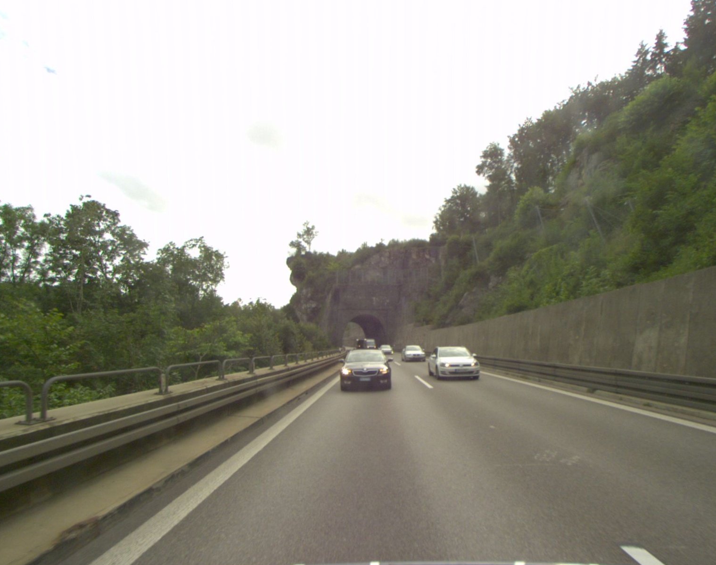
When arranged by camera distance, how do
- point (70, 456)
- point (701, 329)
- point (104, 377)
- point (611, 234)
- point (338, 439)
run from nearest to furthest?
point (70, 456), point (338, 439), point (701, 329), point (104, 377), point (611, 234)

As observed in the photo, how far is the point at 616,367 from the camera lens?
11709 millimetres

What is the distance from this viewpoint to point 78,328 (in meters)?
19.5

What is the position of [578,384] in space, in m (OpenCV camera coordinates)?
(7.01, 3.23, 12.97)

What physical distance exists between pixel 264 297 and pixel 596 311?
183 feet

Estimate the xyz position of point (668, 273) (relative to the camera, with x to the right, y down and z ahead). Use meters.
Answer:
(11.67, -0.29, 15.84)

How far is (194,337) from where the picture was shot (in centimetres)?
2335

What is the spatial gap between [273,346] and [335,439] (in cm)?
2454

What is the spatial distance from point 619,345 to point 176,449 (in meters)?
11.7

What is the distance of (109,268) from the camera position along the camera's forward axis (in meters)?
38.6

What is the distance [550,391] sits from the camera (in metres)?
13.2

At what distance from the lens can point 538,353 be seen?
17986mm

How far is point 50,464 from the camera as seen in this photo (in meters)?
3.70

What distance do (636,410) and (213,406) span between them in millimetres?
9191

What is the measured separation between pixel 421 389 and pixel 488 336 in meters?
13.4

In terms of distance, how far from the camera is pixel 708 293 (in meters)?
8.82

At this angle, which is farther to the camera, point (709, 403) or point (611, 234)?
point (611, 234)

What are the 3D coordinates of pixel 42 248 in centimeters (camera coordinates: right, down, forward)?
(-2621, -253, 3778)

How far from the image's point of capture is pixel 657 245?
18.5m

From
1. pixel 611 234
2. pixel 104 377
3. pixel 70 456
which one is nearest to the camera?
pixel 70 456

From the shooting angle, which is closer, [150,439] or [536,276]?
[150,439]

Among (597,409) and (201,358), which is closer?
(597,409)

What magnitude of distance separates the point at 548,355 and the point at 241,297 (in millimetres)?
56625
